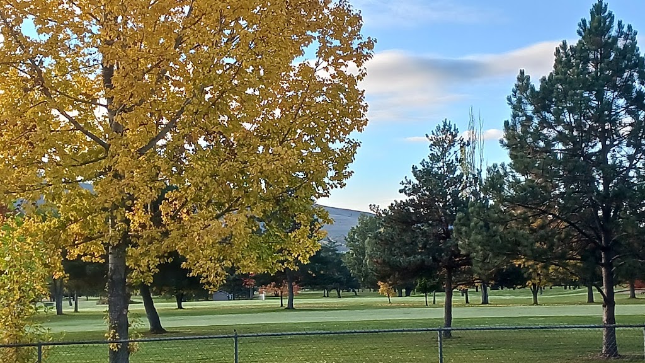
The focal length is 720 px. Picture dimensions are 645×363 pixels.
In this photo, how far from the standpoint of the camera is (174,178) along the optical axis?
30.6ft

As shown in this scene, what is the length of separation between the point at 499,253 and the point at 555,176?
2335 millimetres

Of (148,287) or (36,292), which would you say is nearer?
(36,292)

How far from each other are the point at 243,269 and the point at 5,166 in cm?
346

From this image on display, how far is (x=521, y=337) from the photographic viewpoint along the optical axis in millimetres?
24719

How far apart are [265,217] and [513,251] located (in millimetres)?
9569

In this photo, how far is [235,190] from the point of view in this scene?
30.7 feet

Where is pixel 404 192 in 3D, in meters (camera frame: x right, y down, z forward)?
(3.00, 0.40, 26.34)

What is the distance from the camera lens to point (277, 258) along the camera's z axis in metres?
10.4

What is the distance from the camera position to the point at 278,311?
56.8m

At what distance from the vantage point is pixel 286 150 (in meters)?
9.12

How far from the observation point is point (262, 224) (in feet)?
35.0

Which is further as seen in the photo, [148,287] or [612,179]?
[148,287]

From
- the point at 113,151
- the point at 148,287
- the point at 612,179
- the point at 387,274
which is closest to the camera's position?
the point at 113,151

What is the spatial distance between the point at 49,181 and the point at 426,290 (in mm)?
43139

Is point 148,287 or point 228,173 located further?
point 148,287

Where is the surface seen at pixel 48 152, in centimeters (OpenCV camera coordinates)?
(-359, -38, 945)

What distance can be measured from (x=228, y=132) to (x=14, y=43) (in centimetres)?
294

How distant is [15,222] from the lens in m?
10.2

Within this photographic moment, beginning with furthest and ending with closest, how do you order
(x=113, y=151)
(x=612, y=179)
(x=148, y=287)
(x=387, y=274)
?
(x=148, y=287) → (x=387, y=274) → (x=612, y=179) → (x=113, y=151)

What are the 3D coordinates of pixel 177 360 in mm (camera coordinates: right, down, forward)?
(-3811, 4688, 18922)

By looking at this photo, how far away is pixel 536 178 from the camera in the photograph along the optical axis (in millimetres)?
17844

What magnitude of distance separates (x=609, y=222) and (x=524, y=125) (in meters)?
3.15
